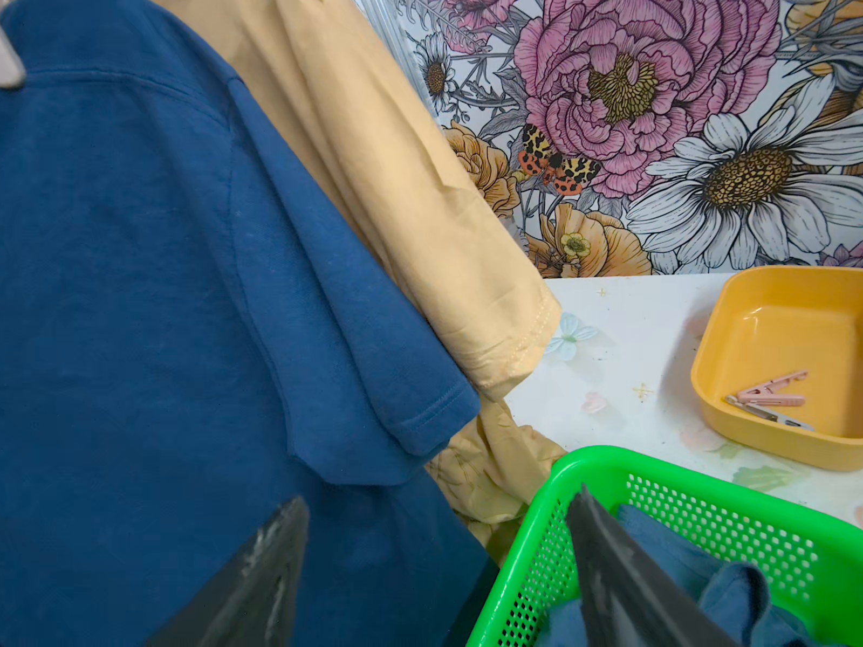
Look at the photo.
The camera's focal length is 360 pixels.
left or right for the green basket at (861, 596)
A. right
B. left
A. right
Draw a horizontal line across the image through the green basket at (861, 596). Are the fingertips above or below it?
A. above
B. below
A. above
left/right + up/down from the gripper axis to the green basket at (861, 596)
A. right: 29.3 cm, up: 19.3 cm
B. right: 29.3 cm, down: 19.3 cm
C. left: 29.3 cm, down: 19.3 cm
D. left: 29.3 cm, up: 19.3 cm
B. right: 29.3 cm, down: 19.3 cm
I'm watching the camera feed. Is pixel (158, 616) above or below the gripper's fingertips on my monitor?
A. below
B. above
A. below
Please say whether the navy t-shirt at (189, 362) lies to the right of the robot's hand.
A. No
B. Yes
A. No
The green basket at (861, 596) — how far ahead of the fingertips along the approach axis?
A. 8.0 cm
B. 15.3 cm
A. 8.0 cm
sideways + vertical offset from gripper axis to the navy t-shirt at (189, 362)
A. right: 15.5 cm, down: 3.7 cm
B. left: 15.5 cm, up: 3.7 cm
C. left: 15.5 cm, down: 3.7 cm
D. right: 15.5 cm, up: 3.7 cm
C. left: 15.5 cm, down: 3.7 cm
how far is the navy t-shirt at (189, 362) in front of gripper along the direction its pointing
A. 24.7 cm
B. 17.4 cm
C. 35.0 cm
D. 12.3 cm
D. 12.3 cm
